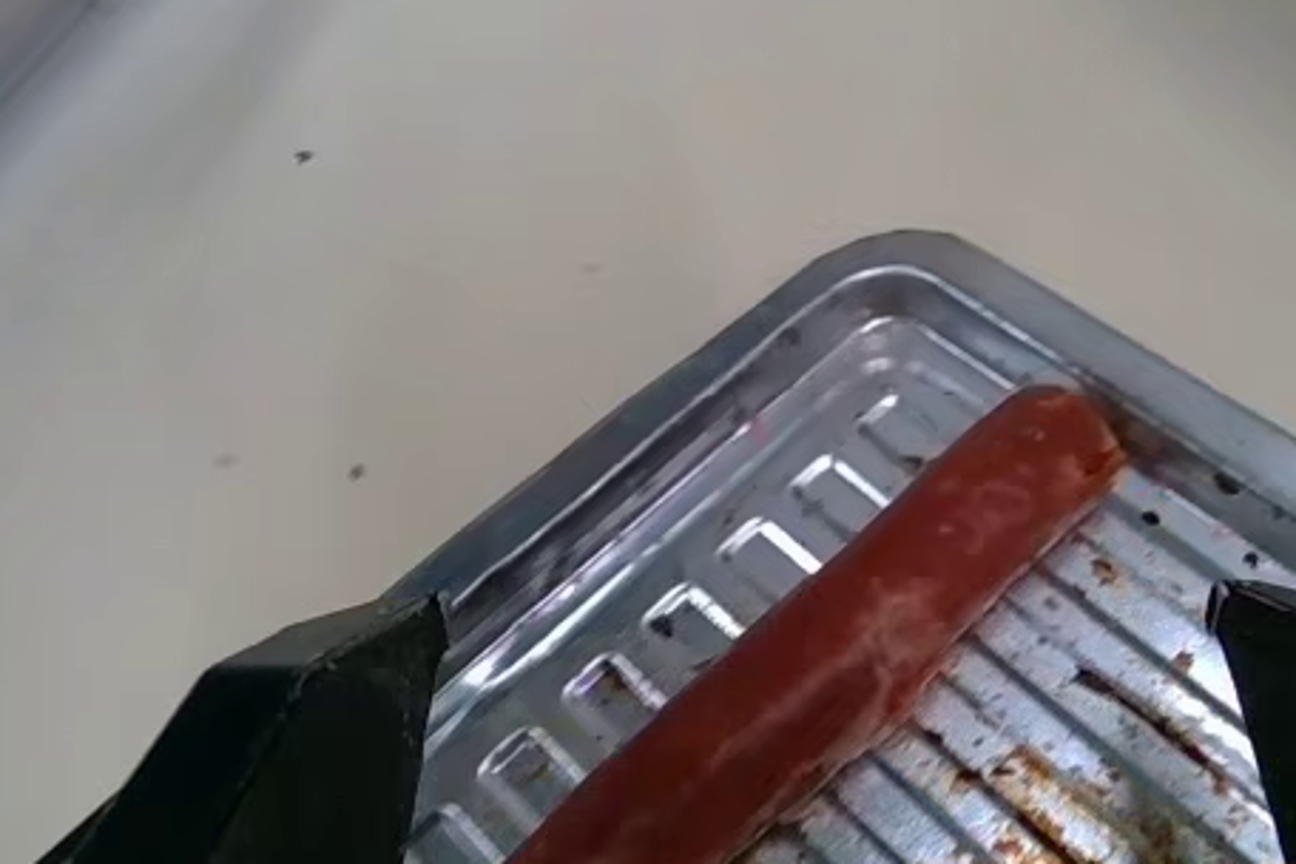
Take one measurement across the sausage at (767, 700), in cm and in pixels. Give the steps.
True size ≈ 1.8 cm
Edge pixels: (724, 658), (837, 770)
Size in the image = √((837 − 724)² + (770 − 658)²) = 159 px
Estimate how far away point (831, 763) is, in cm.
12.2
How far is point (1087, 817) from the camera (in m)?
0.119
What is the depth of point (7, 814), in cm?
13.9
